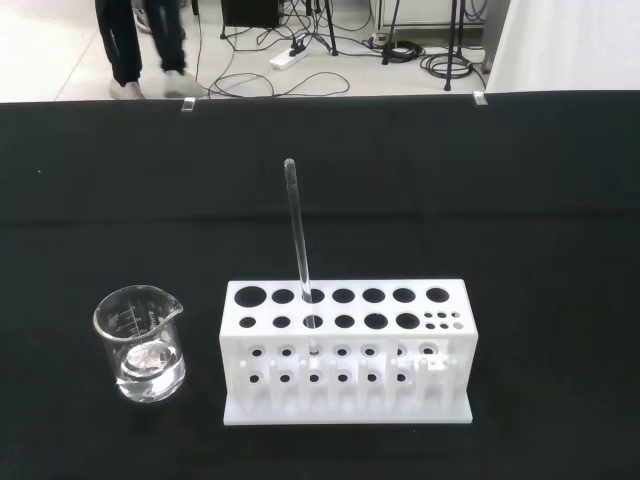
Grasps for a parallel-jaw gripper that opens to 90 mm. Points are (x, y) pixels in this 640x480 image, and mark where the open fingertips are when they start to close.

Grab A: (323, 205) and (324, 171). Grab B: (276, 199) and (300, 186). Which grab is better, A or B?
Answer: B

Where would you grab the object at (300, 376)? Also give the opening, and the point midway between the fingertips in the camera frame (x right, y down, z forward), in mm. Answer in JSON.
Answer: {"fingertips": [[302, 178], [304, 211]], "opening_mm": 44, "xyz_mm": [-15, -37, 476]}

